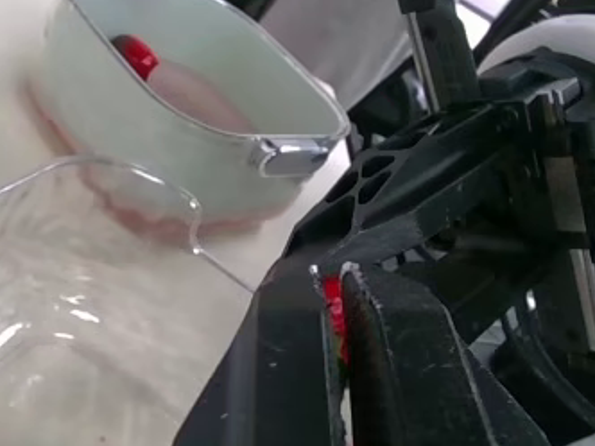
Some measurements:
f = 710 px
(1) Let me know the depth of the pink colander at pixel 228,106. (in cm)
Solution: 47.8
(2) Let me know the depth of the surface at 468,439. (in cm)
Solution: 6.2
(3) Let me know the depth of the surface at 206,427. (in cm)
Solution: 6.5
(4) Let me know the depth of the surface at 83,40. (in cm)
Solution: 33.9
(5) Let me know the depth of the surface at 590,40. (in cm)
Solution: 16.3
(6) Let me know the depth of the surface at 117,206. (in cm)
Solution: 35.4
